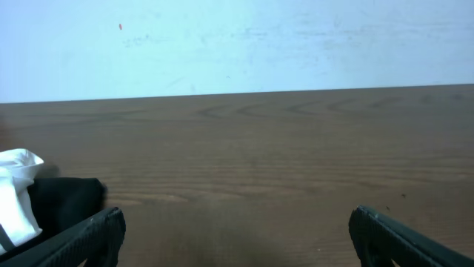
Fingertips: closer than 80 cm to the white cloth near (x=20, y=163)? (yes/no)
Answer: Yes
